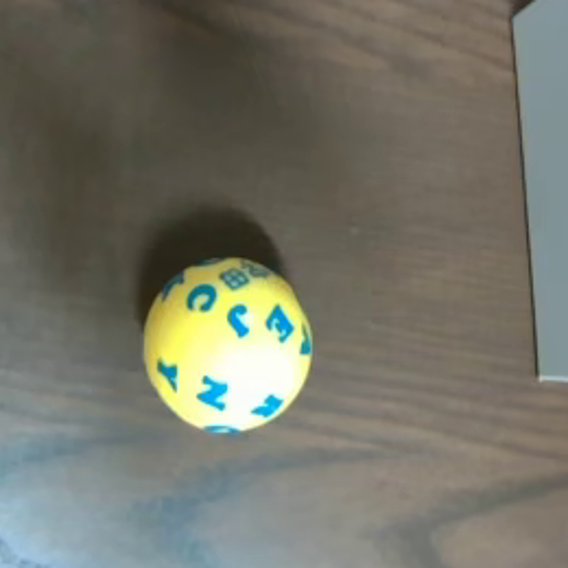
- object width the yellow ball @ (228, 339): 62 millimeters.
- estimated depth of the yellow ball @ (228, 339): 250 millimeters.
